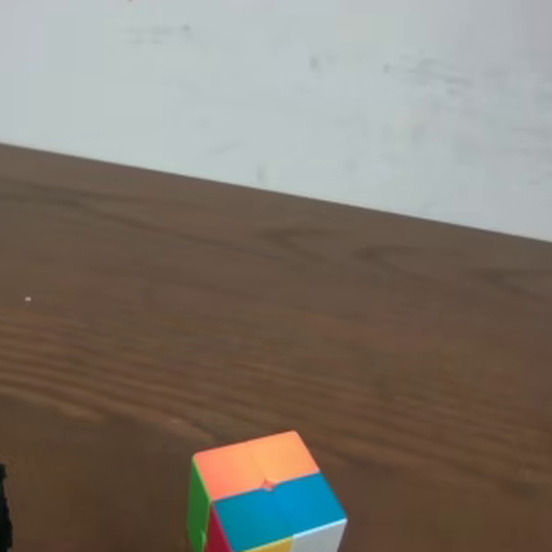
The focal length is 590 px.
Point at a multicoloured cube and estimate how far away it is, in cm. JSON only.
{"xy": [268, 520], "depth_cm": 22.4}
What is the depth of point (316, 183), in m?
0.60
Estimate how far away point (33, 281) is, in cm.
41.5
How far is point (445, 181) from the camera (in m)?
0.59
